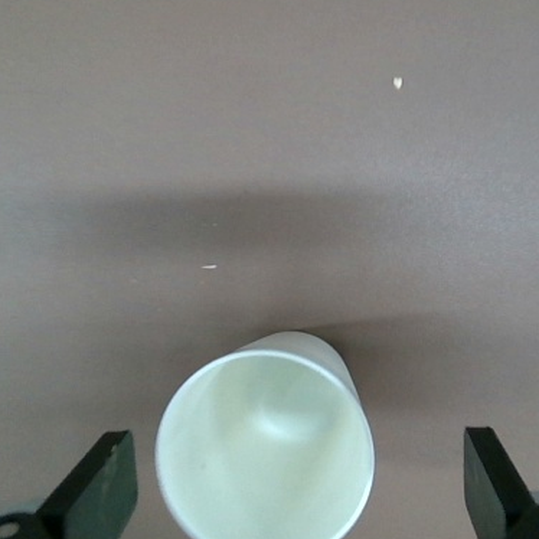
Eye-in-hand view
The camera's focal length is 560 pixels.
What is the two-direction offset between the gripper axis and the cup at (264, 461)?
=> left: 20 millimetres / down: 48 millimetres
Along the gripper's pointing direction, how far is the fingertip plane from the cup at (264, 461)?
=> 74 millimetres
